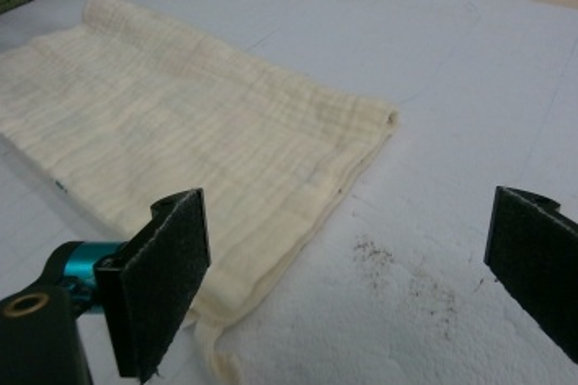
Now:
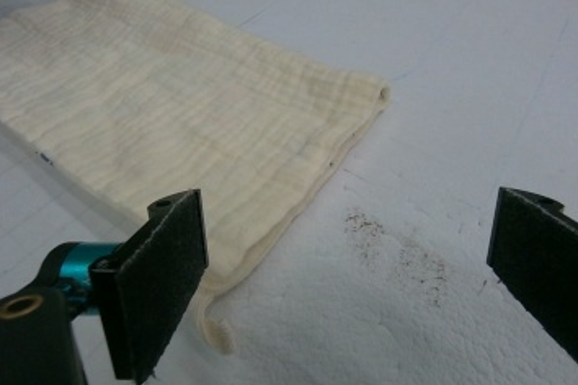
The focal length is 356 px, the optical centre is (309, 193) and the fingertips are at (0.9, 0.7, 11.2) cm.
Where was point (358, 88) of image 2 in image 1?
[366, 113]
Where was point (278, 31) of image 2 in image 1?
[287, 54]
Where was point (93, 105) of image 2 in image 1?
[107, 131]
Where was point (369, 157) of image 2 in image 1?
[378, 183]
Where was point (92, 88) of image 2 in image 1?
[106, 114]
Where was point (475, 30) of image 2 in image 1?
[484, 50]
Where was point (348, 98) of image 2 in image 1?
[357, 122]
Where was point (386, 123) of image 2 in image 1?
[394, 148]
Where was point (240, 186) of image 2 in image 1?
[249, 215]
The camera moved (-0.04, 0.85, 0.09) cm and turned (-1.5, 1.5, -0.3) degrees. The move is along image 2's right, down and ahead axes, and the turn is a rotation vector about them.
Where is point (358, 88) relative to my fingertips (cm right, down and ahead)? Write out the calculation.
In image 1: (366, 113)
Lens distortion: small
With the camera's turn undone = (366, 113) rotated by (1.5, -1.5, 0.3) degrees = (357, 104)
Shift in y = 104 - 88 = 16 px
Pixels from centre = 104 - 193 = -89 px
Depth = (focal length * move down - pixels from centre * move ahead) / shift = (356 * 0.85 - (-89) * 0.09) / 16 = (302.6 - (-8.01)) / 16 = 310.61 / 16 = 19.4 cm
Right of the camera = (x - centre x) * depth / focal length = (358 - 309) * 19.4 / 356 = 2.7 cm
Down from the camera = (y - centre y) * depth / focal length = (88 - 193) * 19.4 / 356 = -5.7 cm
Offset = (right, down, depth) - fingertips = (2.7, -5.7, 19.4) - (0.9, 0.7, 11.2) = (1.8, -6.4, 8.2) cm
Would the fingertips close on that exact spot? no
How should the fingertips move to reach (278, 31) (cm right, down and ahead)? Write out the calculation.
In image 1: (287, 54)
Lens distortion: small
With the camera's turn undone = (287, 54) rotated by (1.5, -1.5, 0.3) degrees = (278, 43)
Shift in y = 43 - 31 = 12 px
Pixels from centre = 43 - 193 = -150 px
Depth = (focal length * move down - pixels from centre * move ahead) / shift = (356 * 0.85 - (-150) * 0.09) / 12 = (302.6 - (-13.5)) / 12 = 316.1 / 12 = 26.3 cm
Right of the camera = (x - centre x) * depth / focal length = (278 - 309) * 26.3 / 356 = -2.3 cm
Down from the camera = (y - centre y) * depth / focal length = (31 - 193) * 26.3 / 356 = -12.0 cm
Offset = (right, down, depth) - fingertips = (-2.3, -12.0, 26.3) - (0.9, 0.7, 11.2) = (-3.2, -12.7, 15.1) cm
Would the fingertips close on that exact spot? no
